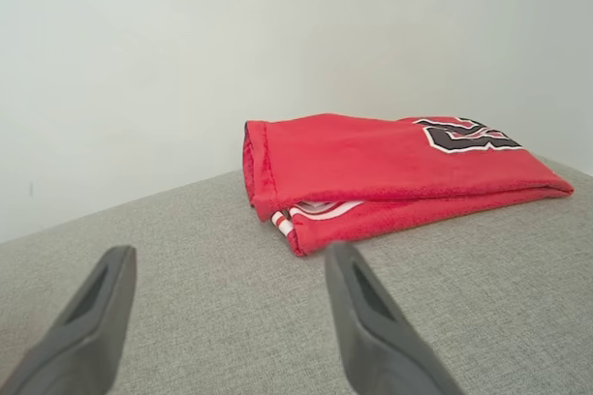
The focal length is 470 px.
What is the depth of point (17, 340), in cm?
30.4
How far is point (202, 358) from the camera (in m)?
0.258
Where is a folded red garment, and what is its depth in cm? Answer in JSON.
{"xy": [392, 161], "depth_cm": 35.7}
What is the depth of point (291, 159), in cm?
38.2
